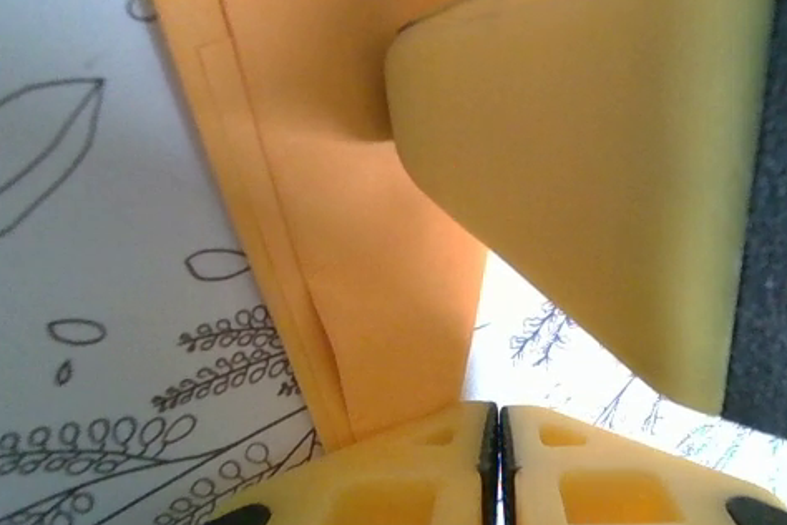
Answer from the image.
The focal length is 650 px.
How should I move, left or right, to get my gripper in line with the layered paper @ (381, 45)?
left
